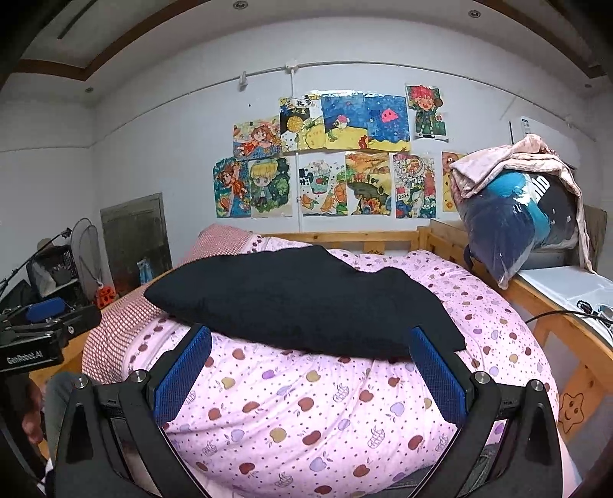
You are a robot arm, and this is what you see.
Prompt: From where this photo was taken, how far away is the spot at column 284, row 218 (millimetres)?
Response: 1353 millimetres

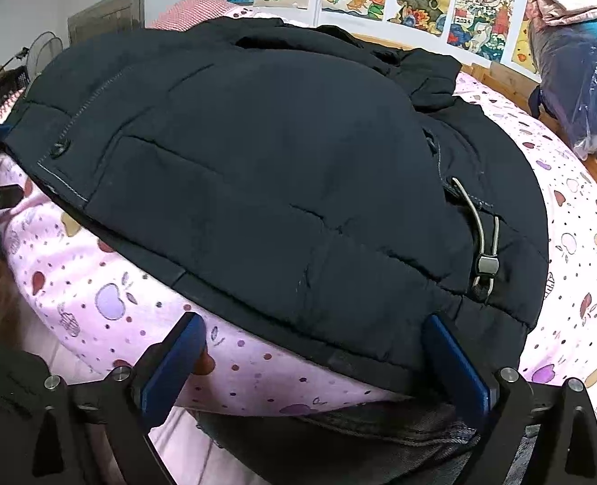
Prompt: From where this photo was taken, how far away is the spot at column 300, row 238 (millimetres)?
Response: 102 millimetres

